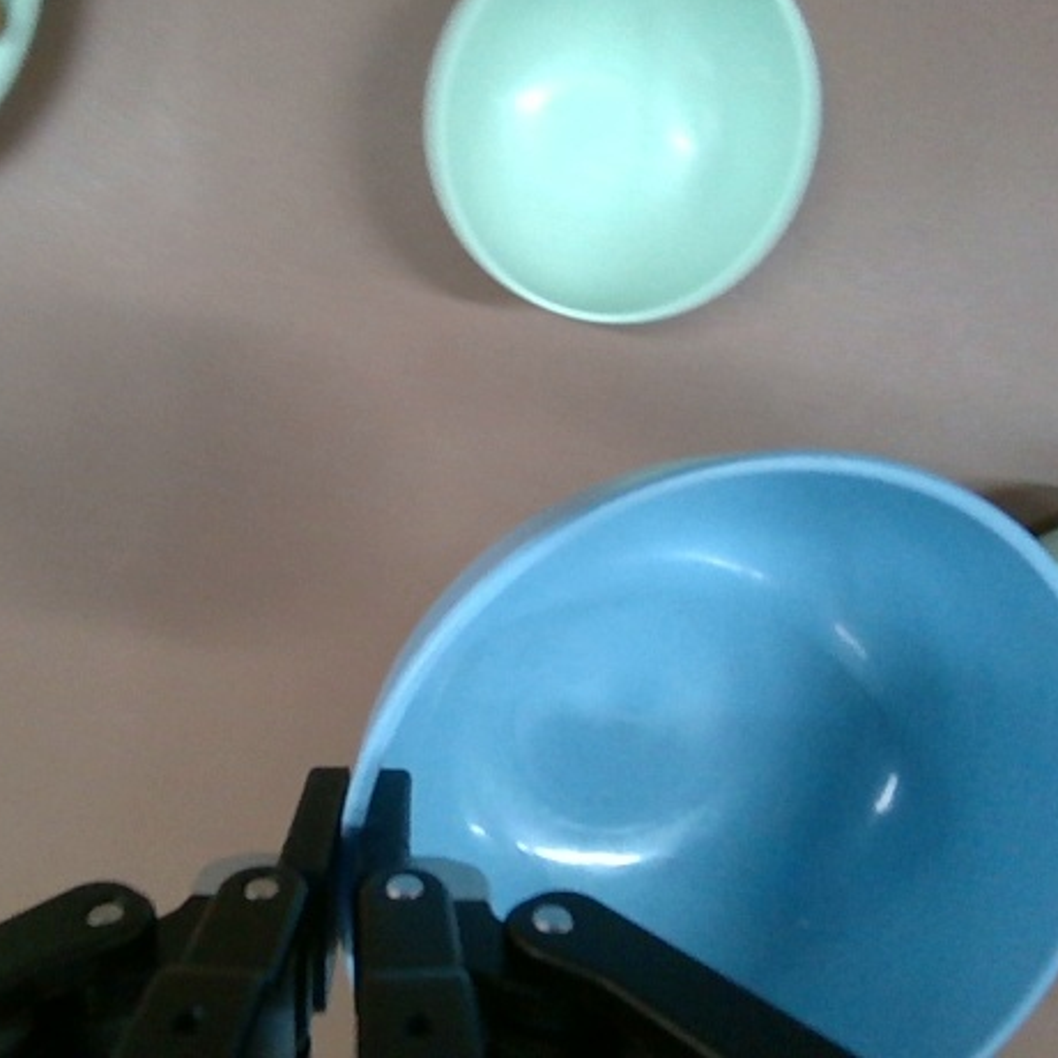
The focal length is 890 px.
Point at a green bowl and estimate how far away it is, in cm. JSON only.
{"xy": [622, 102], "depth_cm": 34.7}
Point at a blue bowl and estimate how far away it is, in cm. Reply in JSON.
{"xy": [780, 702], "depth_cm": 19.3}
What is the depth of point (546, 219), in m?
0.354
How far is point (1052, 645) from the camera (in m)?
0.154
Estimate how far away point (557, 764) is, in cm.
19.8
